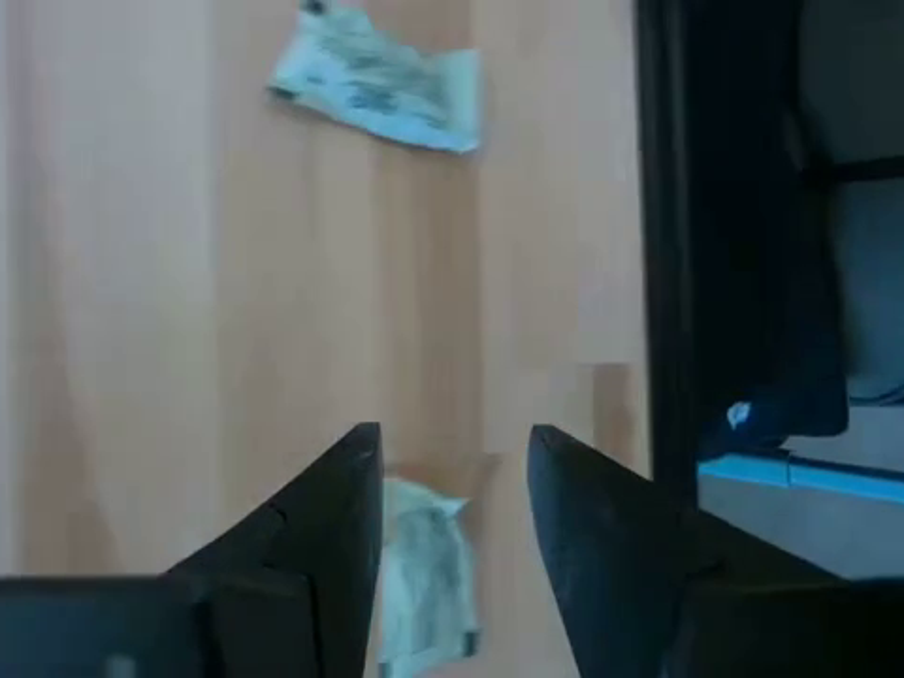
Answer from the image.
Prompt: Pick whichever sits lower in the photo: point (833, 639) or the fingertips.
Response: Point (833, 639).

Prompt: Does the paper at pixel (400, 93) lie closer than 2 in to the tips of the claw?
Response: No.

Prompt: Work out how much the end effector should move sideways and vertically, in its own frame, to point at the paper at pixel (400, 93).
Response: 0.4 in left, 2.5 in up.

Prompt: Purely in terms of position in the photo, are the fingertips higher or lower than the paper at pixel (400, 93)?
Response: Lower.

